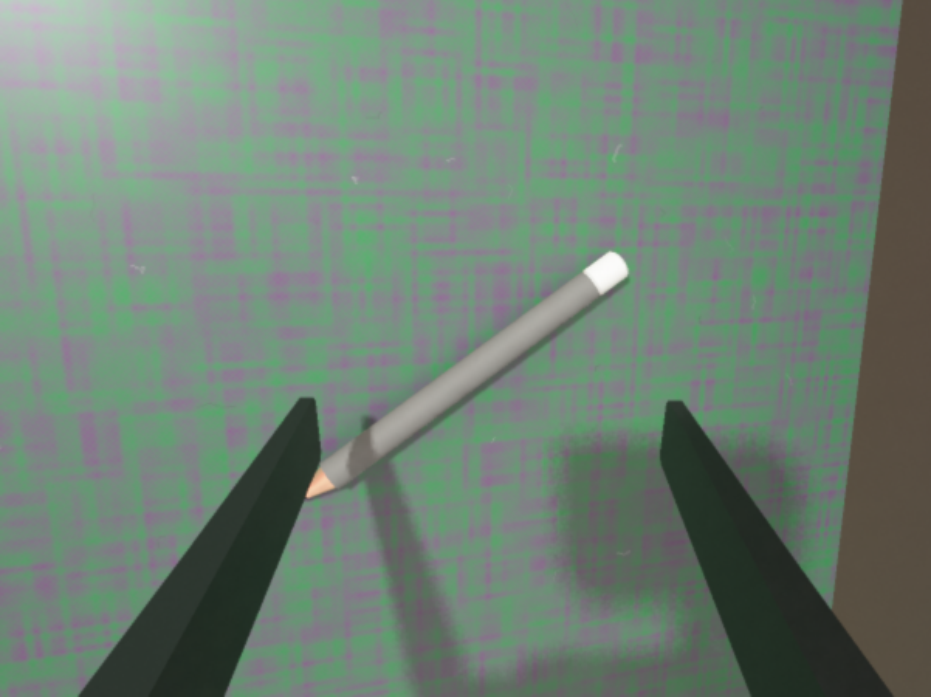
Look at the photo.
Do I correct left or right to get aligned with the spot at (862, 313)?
I'd say right.

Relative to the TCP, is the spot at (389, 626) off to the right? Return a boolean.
False

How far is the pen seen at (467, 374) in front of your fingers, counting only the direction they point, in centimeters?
About 3.3 cm.

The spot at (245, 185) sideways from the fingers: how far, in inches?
2.6 in to the left to line up with the spot at (245, 185).

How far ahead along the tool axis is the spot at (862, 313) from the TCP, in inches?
About 3.2 in.

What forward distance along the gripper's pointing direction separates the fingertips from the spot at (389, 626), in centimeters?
Around 1.8 cm to go.

